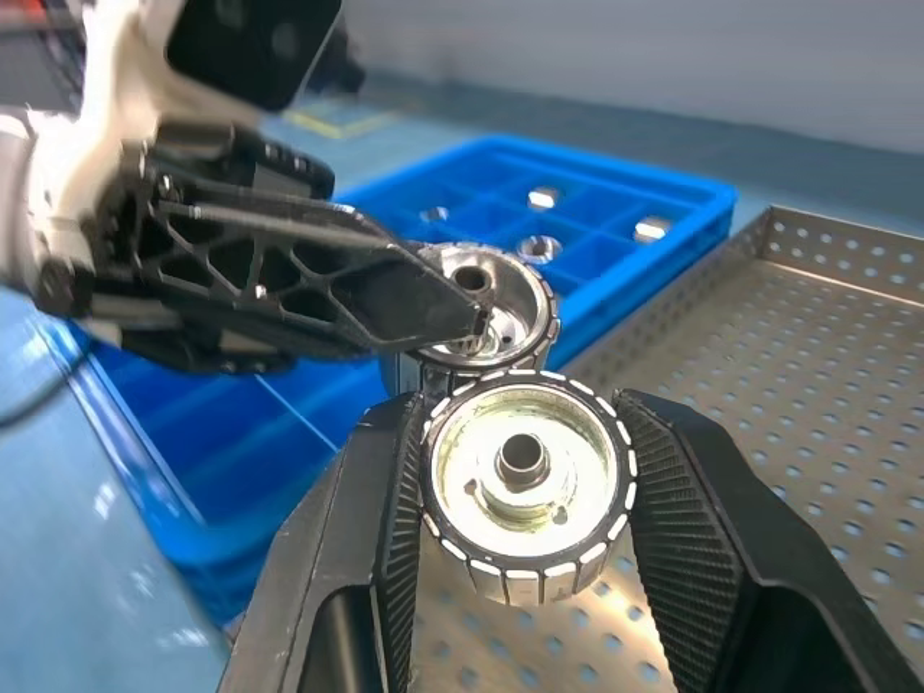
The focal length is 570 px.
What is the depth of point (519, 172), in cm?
48.0
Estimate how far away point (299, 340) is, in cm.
11.6
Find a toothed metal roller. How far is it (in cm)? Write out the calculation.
Pixel: (527, 477)
Endpoints: (529, 370), (529, 604)
Span in pixels = 604 - 370 = 234 px
True span ≈ 3.8 cm
Distance from the camera = focal length · true span / span in pixels = 570 · 3.8 / 234 = 9.3 cm
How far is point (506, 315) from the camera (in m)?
0.111
